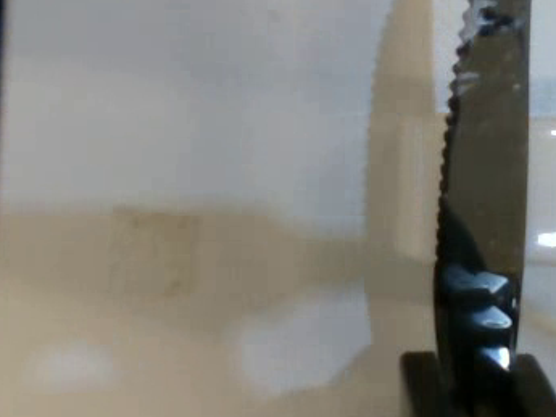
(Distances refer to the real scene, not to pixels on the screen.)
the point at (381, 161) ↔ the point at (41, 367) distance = 89mm.
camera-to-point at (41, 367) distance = 221mm.
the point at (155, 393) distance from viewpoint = 221mm.
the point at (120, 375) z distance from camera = 220mm.
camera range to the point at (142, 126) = 216mm.
